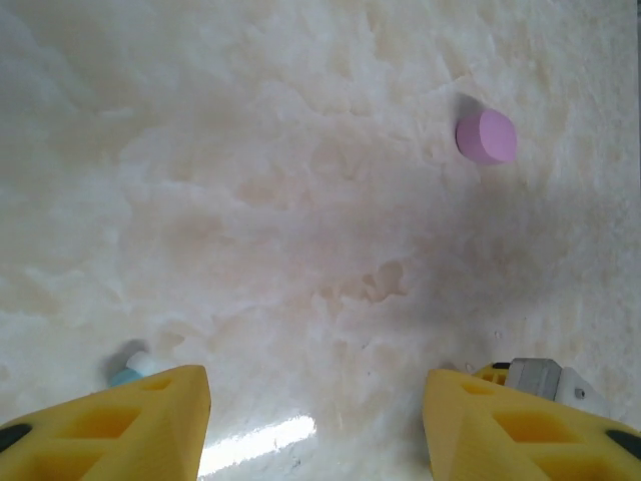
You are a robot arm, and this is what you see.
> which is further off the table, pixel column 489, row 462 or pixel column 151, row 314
pixel column 489, row 462
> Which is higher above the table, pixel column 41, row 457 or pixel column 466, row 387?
pixel column 466, row 387
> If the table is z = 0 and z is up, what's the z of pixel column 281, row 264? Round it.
roughly 0.00 m
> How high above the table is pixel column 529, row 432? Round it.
roughly 0.16 m
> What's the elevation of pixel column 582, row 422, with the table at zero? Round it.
roughly 0.17 m
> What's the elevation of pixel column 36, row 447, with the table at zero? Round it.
roughly 0.12 m
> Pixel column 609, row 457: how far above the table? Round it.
roughly 0.17 m
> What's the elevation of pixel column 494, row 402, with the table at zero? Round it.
roughly 0.16 m
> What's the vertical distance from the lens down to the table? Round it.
roughly 0.20 m
